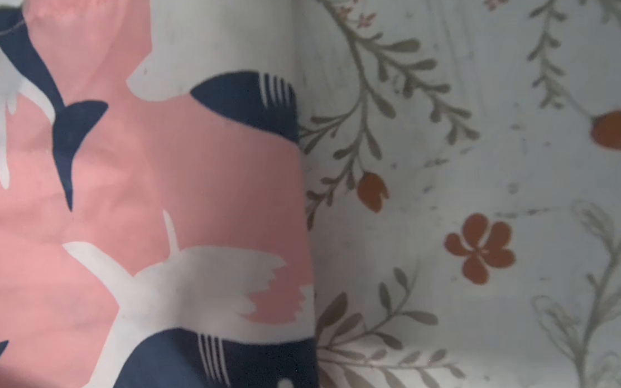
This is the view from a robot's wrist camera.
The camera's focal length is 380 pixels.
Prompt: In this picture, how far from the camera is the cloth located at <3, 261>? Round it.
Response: 0.12 metres

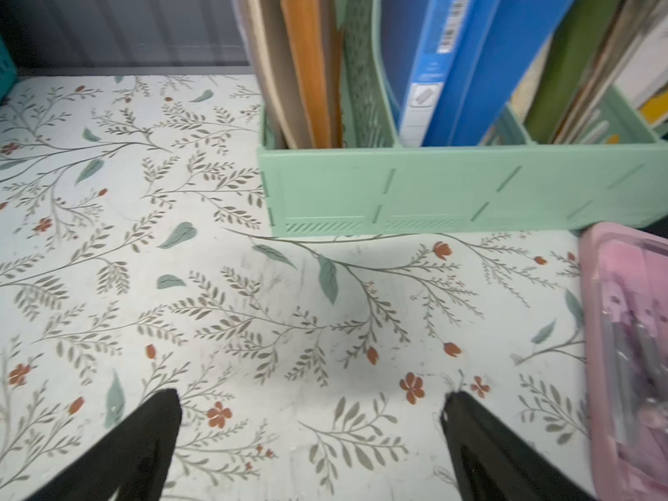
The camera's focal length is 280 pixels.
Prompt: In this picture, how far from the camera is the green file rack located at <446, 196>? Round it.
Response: 0.20 metres

